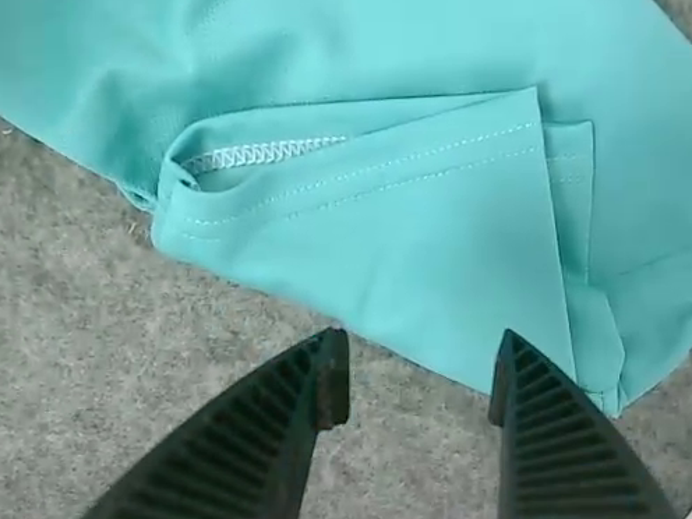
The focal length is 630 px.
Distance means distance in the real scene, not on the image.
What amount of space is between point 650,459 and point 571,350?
63 millimetres

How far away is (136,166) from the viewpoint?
7.71 inches

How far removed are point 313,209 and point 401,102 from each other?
0.141ft

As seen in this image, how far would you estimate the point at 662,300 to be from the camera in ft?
0.683

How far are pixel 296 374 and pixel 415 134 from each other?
0.335ft

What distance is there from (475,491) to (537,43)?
0.517ft

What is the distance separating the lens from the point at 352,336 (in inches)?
8.50

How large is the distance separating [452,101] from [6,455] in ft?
0.631

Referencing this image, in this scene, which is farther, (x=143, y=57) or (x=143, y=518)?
(x=143, y=57)

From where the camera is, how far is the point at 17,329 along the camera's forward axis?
0.701 feet

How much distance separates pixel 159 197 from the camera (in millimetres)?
196

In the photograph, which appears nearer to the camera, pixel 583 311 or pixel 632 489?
pixel 632 489

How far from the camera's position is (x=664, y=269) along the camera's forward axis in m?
0.207

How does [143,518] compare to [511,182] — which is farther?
[511,182]

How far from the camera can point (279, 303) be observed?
21.2 cm

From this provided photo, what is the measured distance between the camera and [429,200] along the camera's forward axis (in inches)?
7.79

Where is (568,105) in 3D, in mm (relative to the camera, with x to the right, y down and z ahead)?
(70, -48, 194)

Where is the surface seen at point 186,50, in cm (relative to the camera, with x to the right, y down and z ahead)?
(-4.7, -6.1, 18.7)

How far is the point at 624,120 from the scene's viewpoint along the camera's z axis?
19.6 cm

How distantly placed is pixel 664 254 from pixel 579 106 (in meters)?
0.058

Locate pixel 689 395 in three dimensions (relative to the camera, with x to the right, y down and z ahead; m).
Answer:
(0.123, 0.049, 0.224)
